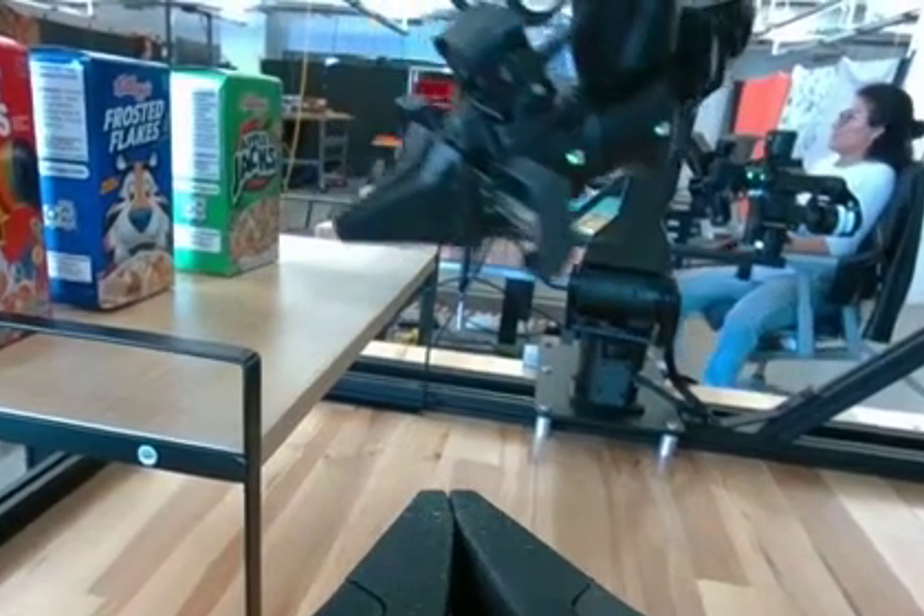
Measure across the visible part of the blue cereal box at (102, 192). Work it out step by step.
Real size ≈ 11.8 cm
Opposite edges: (99, 56), (106, 309)
Size in pixels = √((106 - 99)² + (309 - 56)²) = 253 px
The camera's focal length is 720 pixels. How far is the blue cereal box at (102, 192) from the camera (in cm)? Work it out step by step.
Distance from the camera = focal length · real size / size in pixels = 720 · 11.8 / 253 = 33.6 cm
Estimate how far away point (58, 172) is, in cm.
33.5
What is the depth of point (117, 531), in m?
0.445
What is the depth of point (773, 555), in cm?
47.2
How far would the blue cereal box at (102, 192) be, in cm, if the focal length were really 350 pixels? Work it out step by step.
Distance from the camera = focal length · real size / size in pixels = 350 · 11.8 / 253 = 16.3 cm
